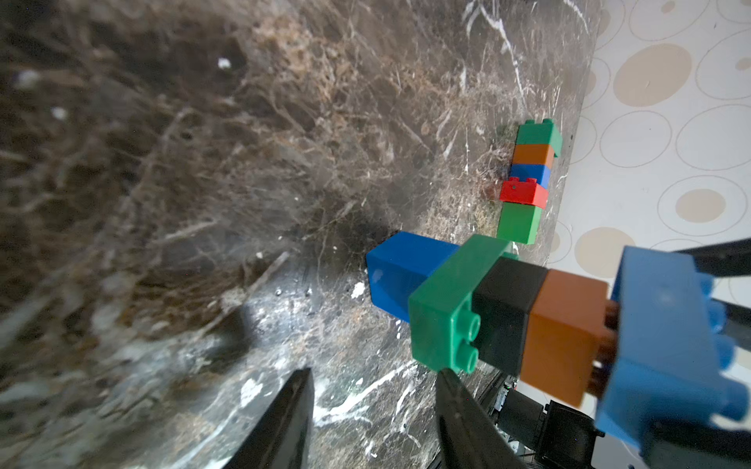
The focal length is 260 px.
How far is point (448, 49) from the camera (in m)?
0.160
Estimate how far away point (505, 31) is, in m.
0.214
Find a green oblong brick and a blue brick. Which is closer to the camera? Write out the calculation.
Green oblong brick: at (444, 323), depth ≈ 9.6 cm
Blue brick: at (405, 259), depth ≈ 13.0 cm
Depths: 9.6 < 13.0
Closer: green oblong brick
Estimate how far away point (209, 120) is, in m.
0.078
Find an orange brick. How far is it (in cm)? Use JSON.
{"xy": [528, 153], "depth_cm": 27.5}
